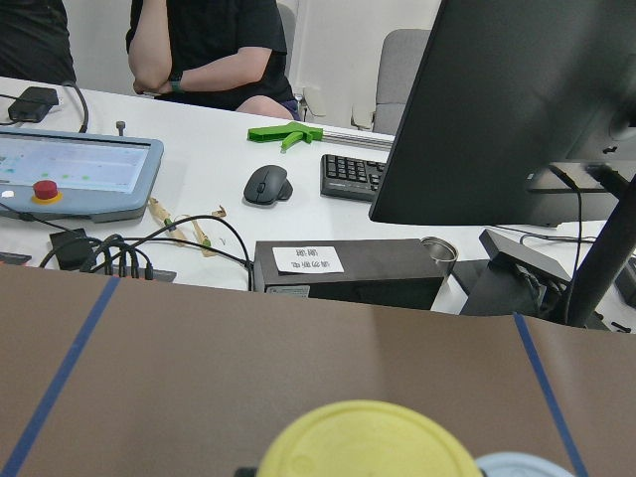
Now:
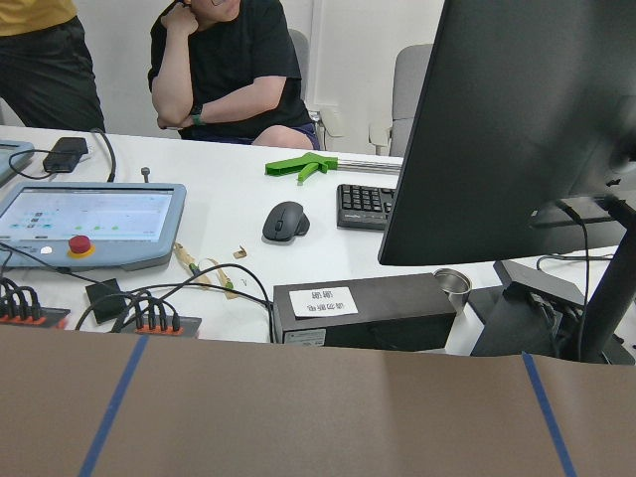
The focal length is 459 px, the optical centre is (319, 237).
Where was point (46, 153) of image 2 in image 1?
[12, 99]
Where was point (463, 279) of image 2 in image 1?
[449, 249]
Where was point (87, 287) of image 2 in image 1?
[52, 235]
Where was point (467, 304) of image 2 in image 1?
[451, 275]
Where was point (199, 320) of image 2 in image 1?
[173, 274]
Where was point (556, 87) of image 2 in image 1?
[567, 37]
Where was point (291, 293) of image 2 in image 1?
[275, 249]
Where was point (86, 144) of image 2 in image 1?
[57, 95]
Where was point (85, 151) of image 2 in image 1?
[56, 102]
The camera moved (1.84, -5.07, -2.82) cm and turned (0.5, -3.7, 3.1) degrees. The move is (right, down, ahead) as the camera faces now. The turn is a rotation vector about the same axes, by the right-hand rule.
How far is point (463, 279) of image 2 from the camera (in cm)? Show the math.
Match in image 1: (449, 249)
Lens distortion: small
Without the rotation = (449, 249) rotated by (-0.5, 3.7, -3.1) degrees = (482, 245)
Disparity in y = 245 - 279 = -34 px
Pixels from centre = 245 - 237 = 8 px
Depth = (focal length * move down - pixels from centre * move ahead) / disparity = (459 * (-5.07) - 8 * (-2.82)) / (-34) = (-2327.13 - (-22.56)) / (-34) = -2304.57 / (-34) = 67.8 cm
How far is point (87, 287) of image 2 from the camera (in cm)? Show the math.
Match in image 1: (52, 235)
Lens distortion: small
Without the rotation = (52, 235) rotated by (-0.5, 3.7, -3.1) degrees = (91, 252)
Disparity in y = 252 - 287 = -35 px
Pixels from centre = 252 - 237 = 15 px
Depth = (focal length * move down - pixels from centre * move ahead) / disparity = (459 * (-5.07) - 15 * (-2.82)) / (-35) = (-2327.13 - (-42.3)) / (-35) = -2284.83 / (-35) = 65.3 cm
